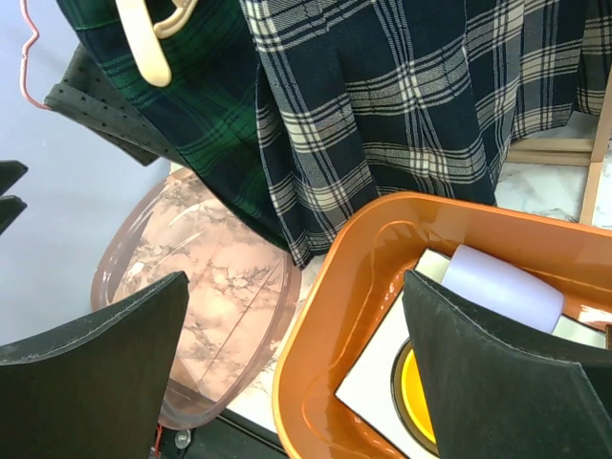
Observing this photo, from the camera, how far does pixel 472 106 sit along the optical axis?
11.60 inches

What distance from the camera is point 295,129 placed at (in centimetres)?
27.1

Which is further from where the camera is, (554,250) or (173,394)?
(173,394)

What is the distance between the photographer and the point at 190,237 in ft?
2.541

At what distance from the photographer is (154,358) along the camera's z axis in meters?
0.117

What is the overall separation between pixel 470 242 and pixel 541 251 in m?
0.071

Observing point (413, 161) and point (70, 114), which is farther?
point (70, 114)

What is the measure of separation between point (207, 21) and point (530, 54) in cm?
28.5

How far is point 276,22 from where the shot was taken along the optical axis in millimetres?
209

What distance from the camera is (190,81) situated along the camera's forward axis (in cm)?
30.9

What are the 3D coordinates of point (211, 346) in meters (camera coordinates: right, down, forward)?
(-0.165, 0.196, 0.638)

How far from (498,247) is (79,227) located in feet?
2.568

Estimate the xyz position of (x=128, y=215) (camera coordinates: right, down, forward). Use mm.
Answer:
(-399, -35, 827)

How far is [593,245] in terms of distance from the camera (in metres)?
0.297

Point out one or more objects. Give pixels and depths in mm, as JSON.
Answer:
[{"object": "navy-white plaid skirt", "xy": [402, 95], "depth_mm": 272}, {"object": "orange bin", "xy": [325, 325], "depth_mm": 410}]

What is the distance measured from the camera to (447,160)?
32.0 cm

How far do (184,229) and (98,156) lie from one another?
24.2 centimetres

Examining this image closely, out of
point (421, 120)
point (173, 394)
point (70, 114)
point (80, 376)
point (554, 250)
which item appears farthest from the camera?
point (173, 394)
